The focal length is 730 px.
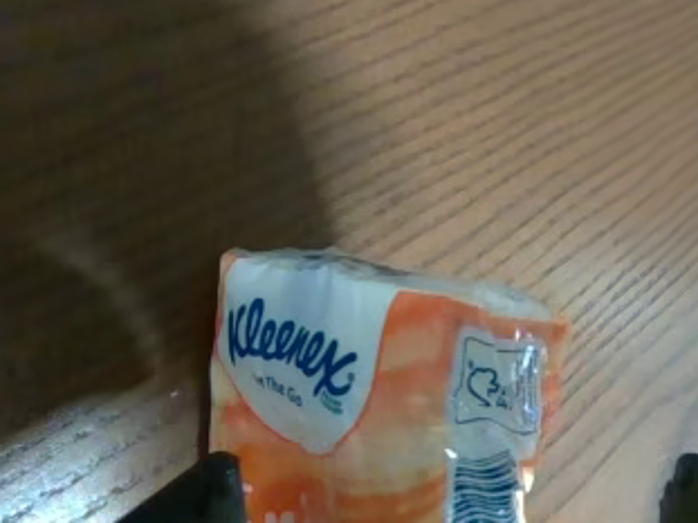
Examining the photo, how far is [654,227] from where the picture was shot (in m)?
0.20

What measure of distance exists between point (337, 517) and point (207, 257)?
0.05m

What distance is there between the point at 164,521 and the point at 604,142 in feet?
0.47

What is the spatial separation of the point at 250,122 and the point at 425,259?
0.05 metres

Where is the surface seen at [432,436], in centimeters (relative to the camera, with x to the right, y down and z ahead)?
(0.9, 1.9, 8.1)

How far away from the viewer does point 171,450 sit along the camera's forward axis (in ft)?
0.39

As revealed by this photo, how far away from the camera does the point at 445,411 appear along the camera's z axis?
3.19 inches

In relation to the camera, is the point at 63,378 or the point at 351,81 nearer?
the point at 63,378

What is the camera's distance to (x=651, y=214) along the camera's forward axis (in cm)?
19.8

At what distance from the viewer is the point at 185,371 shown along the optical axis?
0.12m

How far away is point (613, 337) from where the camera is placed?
193 mm

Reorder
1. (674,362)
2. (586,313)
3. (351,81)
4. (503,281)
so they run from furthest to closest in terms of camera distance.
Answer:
1. (674,362)
2. (586,313)
3. (503,281)
4. (351,81)

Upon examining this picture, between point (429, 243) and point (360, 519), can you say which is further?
point (429, 243)

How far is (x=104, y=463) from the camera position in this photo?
0.11 metres

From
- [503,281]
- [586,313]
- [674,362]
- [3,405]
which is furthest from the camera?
[674,362]

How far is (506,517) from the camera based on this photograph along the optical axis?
0.285 ft

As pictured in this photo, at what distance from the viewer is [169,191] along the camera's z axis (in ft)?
0.37

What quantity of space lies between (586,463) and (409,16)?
0.13m

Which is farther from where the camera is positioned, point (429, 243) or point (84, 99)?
point (429, 243)

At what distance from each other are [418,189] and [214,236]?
4.4cm

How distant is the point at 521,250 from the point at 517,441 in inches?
3.29

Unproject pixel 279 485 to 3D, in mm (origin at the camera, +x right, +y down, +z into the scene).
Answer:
(-8, 28, 95)

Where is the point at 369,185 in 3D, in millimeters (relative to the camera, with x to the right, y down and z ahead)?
(4, -14, 135)
